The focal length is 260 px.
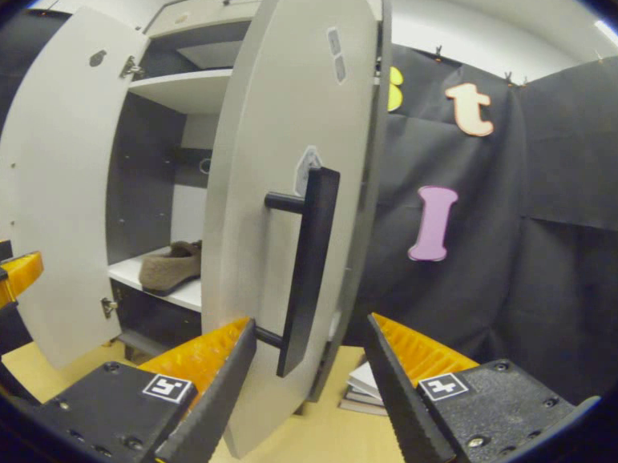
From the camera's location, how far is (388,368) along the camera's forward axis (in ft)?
0.31

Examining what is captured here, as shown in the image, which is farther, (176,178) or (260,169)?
(176,178)

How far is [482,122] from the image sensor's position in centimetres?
74.3

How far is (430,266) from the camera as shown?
87.8 cm

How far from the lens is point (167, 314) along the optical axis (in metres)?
0.62

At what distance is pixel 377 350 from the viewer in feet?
0.37

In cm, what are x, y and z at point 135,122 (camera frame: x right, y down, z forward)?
(-41.2, -28.8, 44.8)

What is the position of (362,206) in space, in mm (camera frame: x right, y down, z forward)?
(70, -37, 324)

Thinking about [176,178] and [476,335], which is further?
[476,335]

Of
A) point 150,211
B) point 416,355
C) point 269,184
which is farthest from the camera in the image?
point 150,211

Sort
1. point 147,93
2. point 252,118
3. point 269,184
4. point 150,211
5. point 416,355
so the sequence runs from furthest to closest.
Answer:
point 150,211
point 147,93
point 269,184
point 252,118
point 416,355

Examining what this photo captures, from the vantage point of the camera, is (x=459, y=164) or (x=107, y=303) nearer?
(x=107, y=303)

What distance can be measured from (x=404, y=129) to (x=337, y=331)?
785mm

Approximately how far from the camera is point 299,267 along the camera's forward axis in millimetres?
140

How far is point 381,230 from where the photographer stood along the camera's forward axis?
87.6cm

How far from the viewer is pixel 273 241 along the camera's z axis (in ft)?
0.55

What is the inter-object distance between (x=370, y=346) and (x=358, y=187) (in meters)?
0.23

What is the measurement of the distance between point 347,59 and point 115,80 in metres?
0.48

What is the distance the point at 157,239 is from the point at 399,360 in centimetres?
73.9

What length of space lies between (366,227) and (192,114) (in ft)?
2.20

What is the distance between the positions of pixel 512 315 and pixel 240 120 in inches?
47.23

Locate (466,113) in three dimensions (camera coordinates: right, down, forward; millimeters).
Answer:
(609, -505, 748)

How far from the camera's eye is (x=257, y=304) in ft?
0.54
